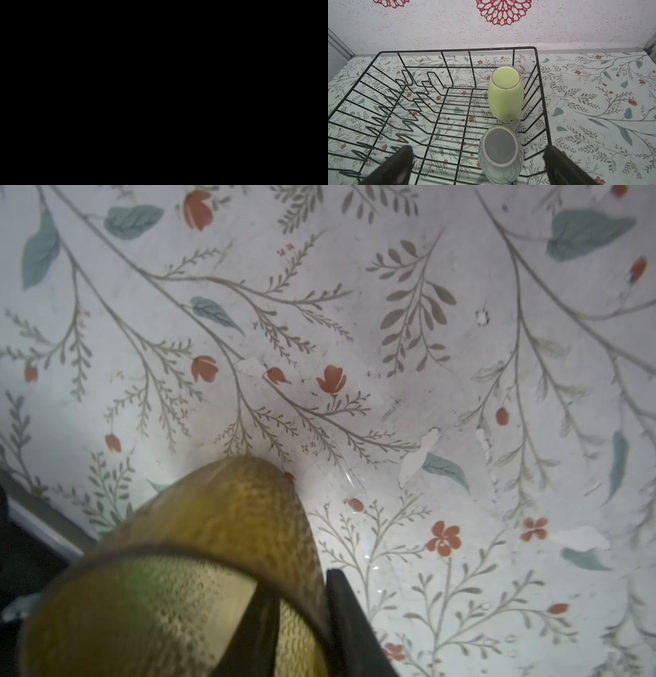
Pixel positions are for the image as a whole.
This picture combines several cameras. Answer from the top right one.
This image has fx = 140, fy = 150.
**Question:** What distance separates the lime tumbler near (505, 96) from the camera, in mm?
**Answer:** 260

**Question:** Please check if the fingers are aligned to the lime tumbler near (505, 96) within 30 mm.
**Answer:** Nope.

